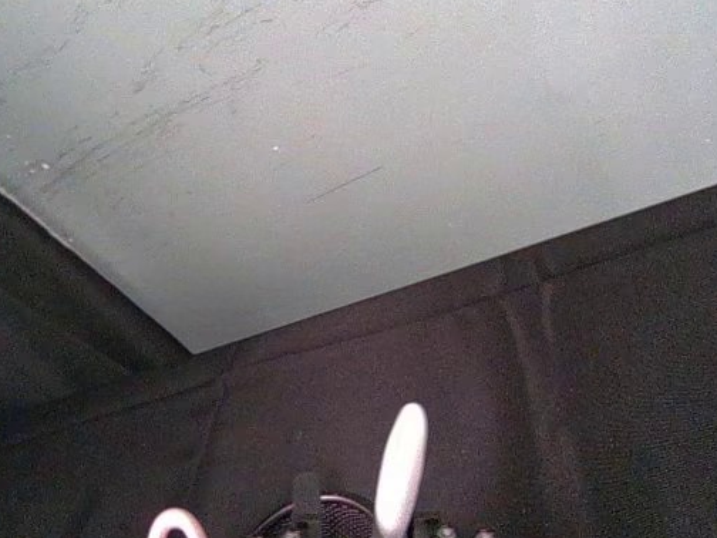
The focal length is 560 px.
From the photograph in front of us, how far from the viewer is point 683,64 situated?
0.62m

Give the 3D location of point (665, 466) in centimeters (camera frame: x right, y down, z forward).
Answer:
(14.6, 9.4, 27.2)

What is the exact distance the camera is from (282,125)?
0.71 m

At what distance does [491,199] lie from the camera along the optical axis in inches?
29.75

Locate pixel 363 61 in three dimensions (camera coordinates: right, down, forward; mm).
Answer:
(5, -235, 644)

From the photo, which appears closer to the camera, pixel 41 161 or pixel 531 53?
pixel 531 53

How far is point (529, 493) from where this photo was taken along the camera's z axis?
296 mm

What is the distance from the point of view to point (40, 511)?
1.694 feet

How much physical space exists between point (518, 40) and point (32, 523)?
0.70m

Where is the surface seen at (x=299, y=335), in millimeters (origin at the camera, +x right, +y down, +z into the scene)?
(-52, 58, 486)

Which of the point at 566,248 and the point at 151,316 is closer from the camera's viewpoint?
the point at 566,248

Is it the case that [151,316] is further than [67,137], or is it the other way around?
[151,316]

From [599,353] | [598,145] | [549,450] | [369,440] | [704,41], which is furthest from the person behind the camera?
[598,145]

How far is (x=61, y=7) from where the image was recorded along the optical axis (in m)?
0.63

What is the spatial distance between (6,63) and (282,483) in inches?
25.09

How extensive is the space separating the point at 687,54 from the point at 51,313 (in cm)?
92.9

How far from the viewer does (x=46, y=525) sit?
498mm

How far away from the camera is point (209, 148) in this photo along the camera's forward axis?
0.74m

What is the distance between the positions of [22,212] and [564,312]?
79.7cm

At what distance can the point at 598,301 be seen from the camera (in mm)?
352

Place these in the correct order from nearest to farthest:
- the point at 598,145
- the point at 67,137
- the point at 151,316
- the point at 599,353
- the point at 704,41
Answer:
the point at 599,353 < the point at 704,41 < the point at 598,145 < the point at 67,137 < the point at 151,316

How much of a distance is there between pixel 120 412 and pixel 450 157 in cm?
48.9

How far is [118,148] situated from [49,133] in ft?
0.32
